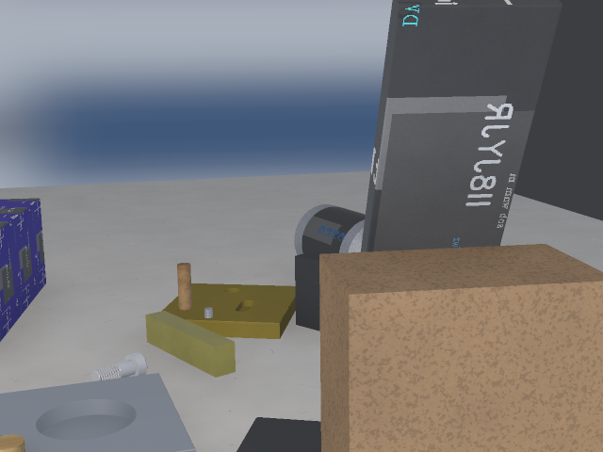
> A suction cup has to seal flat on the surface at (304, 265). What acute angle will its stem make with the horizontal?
0°.
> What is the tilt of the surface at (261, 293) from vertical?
90°.
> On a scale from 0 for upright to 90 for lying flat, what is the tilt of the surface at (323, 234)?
27°.
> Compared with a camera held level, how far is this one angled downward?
11°.
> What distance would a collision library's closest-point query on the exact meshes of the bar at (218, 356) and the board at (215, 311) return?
0.2 inches.
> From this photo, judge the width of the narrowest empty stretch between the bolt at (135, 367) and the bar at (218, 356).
1.3 inches.
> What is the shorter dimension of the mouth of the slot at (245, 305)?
0.4 inches.
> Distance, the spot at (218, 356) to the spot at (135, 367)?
2.0 inches.
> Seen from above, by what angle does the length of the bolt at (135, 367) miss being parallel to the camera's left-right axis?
46°.
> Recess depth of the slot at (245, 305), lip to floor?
0.2 inches.
